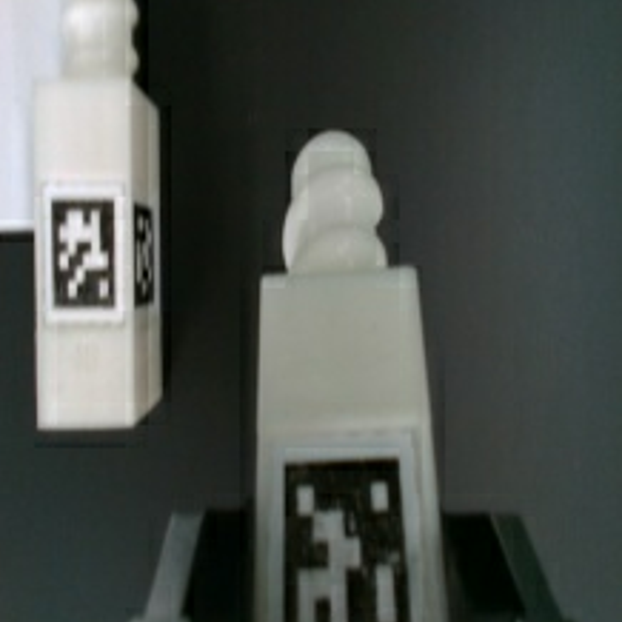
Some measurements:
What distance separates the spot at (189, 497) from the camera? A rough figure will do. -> around 17 centimetres
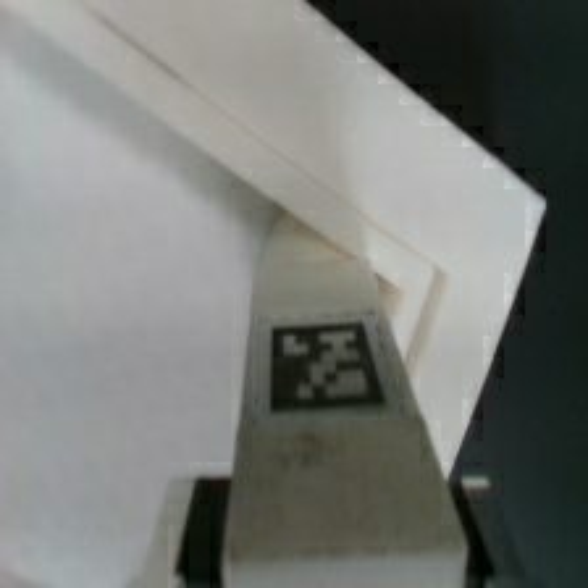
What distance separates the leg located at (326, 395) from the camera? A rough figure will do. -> around 8 centimetres
